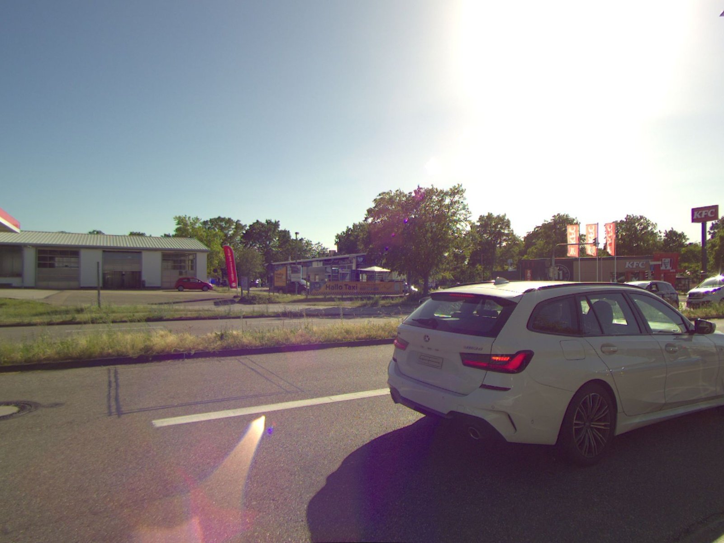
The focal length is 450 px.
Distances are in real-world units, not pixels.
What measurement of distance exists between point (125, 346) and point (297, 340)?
124 inches

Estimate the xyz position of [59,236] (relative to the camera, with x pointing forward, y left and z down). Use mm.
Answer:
(50391, 34068, -3790)

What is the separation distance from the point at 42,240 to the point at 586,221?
207 ft

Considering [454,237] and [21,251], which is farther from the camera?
[21,251]

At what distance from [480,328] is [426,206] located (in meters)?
29.1

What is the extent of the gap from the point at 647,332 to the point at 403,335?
2316mm

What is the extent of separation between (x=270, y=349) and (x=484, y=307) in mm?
5946

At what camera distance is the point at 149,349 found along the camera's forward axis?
307 inches

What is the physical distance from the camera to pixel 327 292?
1365 inches

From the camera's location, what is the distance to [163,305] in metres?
23.6

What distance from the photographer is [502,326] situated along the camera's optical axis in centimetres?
344

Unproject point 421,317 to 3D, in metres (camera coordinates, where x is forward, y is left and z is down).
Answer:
(4.00, -0.54, 0.40)

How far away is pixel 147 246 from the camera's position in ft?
171

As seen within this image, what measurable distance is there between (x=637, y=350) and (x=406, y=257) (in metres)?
27.6

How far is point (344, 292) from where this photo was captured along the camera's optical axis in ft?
117

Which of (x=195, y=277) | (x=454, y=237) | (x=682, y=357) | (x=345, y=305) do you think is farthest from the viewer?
(x=195, y=277)

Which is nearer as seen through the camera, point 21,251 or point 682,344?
point 682,344

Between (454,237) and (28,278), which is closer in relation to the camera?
(454,237)

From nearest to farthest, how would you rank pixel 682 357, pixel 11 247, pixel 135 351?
1. pixel 682 357
2. pixel 135 351
3. pixel 11 247

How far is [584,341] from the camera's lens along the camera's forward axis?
3713 millimetres

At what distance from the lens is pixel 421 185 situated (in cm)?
3292

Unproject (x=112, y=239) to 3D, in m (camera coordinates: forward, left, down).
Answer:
(51.98, 28.95, -3.55)

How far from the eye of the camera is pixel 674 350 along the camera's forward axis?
4.30m
